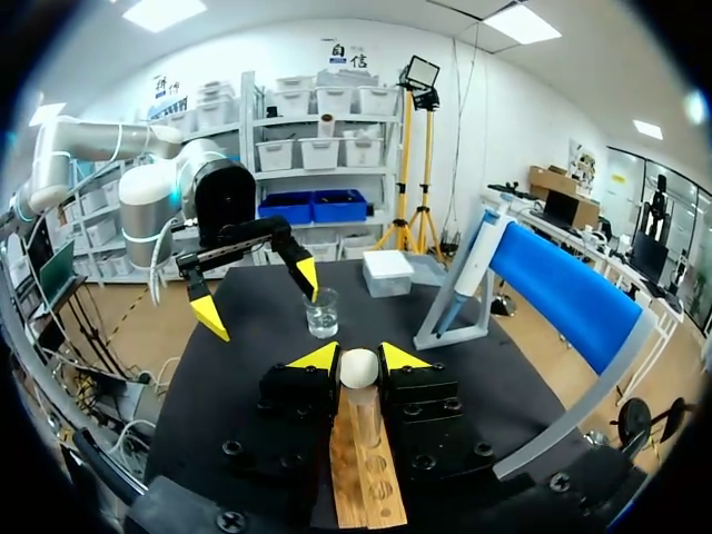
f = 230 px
Give the depth of the spot at x=210, y=253 relative to the camera. Use meters. Number only.
0.21
If I'm looking through this camera, how far away is the spot at x=298, y=97 (meters)? Number only.
1.44
Is it more than 1 metre from the camera to the spot at x=415, y=124?
Yes
Compared with the spot at x=442, y=118, is the spot at x=475, y=277 farther from the camera?
No
The spot at x=511, y=183 is how far from the camera (meters)? Number only.
2.51
How far from the camera would you say the spot at x=462, y=254 is (meters)? Number only.
0.33
